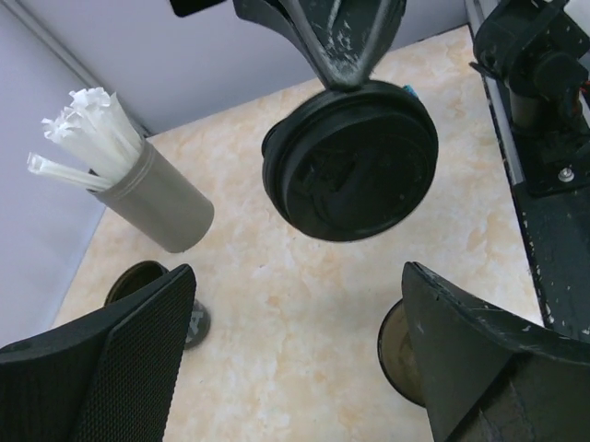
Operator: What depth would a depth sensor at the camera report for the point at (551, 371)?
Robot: Maybe 0.06 metres.
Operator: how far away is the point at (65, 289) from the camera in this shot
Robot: It's 0.73 metres away.
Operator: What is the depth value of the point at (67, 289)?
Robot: I'd estimate 0.73 metres.
